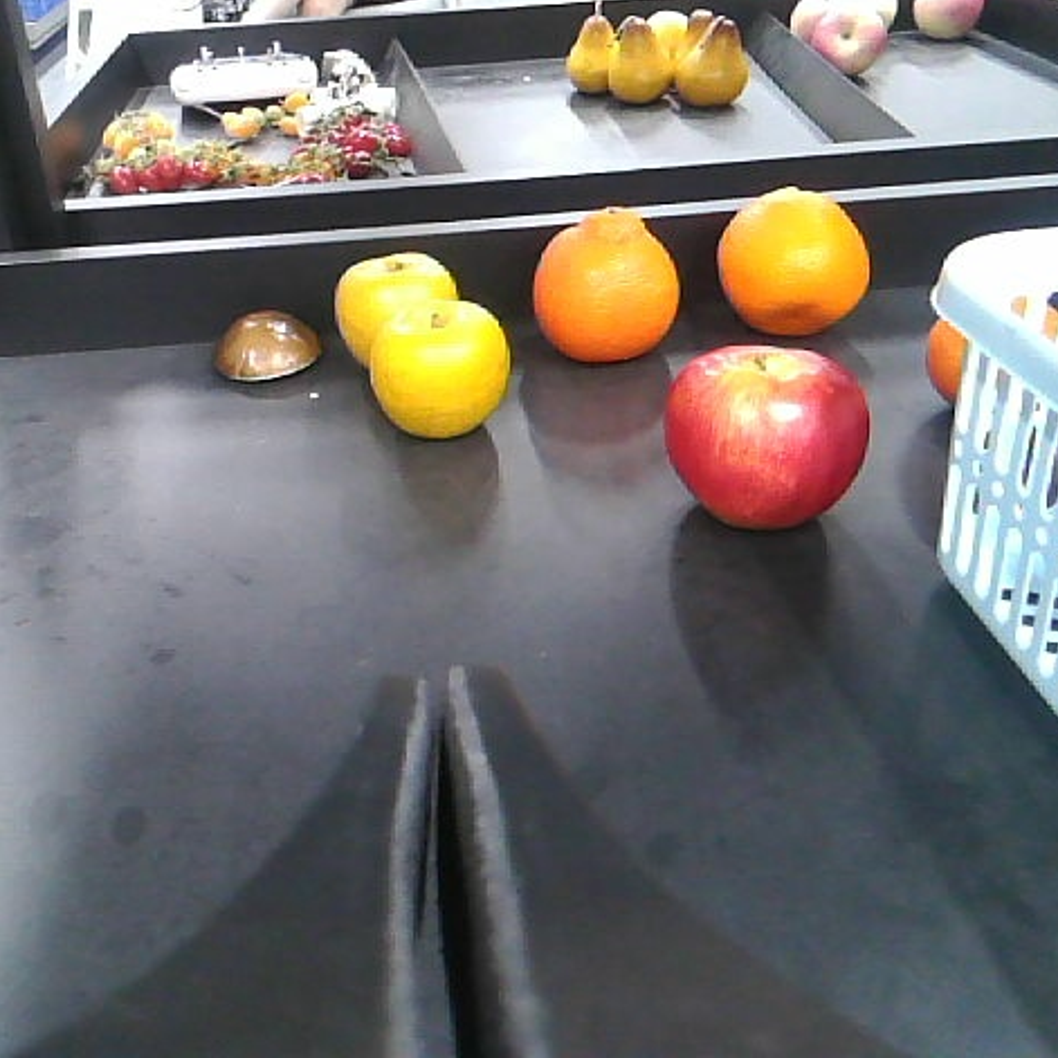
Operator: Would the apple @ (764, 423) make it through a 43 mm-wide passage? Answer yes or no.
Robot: No
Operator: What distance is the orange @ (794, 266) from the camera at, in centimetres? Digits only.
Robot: 70.1
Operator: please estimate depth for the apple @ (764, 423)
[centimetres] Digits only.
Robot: 52.0
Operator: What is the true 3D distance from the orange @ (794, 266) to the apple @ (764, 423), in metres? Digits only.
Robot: 0.223
